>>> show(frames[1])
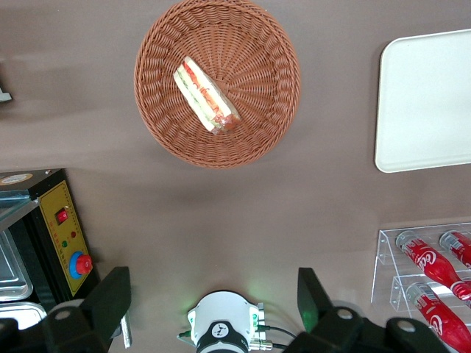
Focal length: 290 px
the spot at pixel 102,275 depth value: 71cm
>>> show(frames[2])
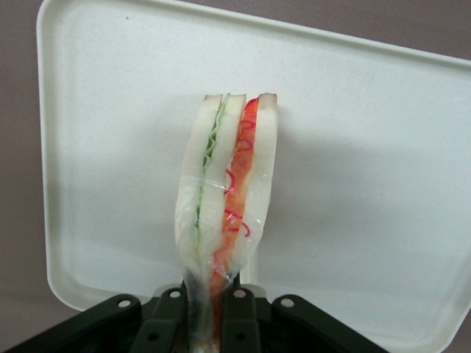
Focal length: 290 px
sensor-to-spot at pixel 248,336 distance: 9cm
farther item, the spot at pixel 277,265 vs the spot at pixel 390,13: the spot at pixel 277,265
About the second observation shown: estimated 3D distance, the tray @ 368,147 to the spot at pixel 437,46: 8cm
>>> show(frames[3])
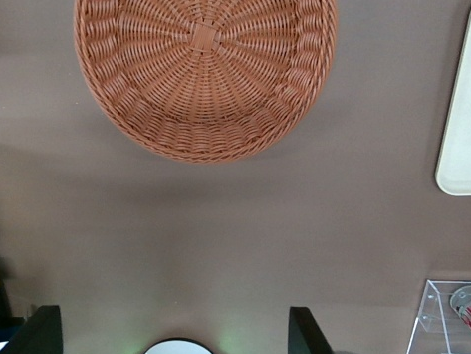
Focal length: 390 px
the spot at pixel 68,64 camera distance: 49cm
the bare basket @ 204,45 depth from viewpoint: 48cm
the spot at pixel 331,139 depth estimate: 54cm
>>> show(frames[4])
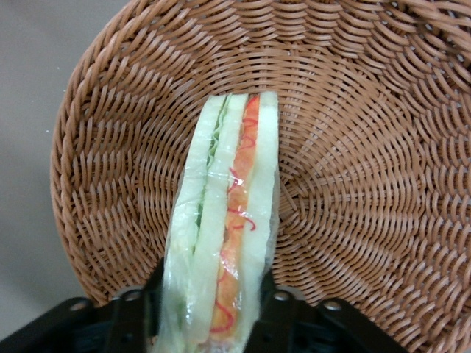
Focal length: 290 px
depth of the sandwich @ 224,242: 13cm
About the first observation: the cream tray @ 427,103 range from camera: 57cm
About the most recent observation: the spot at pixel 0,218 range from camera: 27cm
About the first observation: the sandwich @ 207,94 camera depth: 46cm
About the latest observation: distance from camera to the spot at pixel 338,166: 20cm
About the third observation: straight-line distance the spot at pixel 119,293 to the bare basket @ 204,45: 42cm
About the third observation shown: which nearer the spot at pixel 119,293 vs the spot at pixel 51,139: the spot at pixel 51,139
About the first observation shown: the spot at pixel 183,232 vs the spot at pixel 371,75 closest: the spot at pixel 371,75
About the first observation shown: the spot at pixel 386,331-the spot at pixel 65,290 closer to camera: the spot at pixel 386,331
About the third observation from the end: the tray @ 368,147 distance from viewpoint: 22cm
